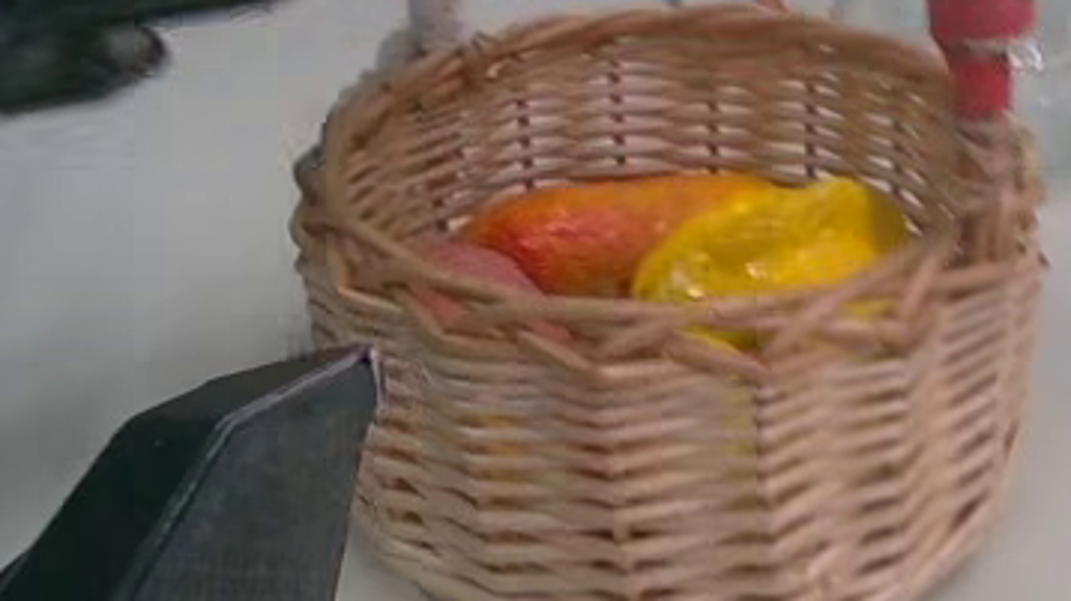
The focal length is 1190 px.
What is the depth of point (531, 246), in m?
0.363
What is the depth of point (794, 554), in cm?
25.4
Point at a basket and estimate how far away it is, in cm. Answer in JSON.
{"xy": [653, 485], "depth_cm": 24.8}
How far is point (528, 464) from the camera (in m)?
0.258
